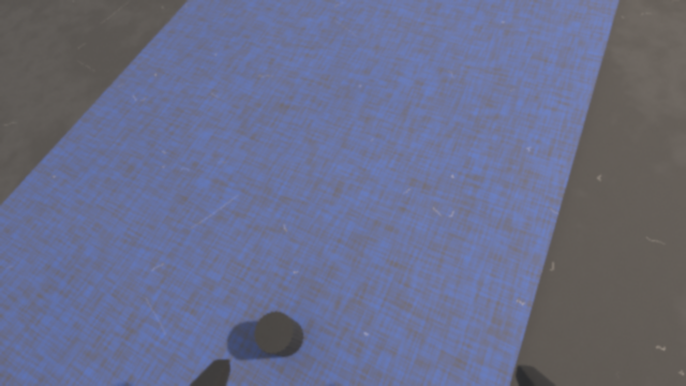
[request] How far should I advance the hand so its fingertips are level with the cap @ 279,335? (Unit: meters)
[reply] Close to 0.055 m.
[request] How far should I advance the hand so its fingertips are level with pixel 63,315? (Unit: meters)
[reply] Close to 0.094 m.
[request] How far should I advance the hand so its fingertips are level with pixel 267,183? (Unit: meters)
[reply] Close to 0.140 m.
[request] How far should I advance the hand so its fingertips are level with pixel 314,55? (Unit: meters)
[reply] Close to 0.216 m.
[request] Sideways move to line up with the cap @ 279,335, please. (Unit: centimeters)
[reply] 4.0 cm to the left to line up with the cap @ 279,335.
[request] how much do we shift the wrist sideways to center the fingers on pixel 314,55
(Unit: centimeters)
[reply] Estimate: 3.3 cm to the left.
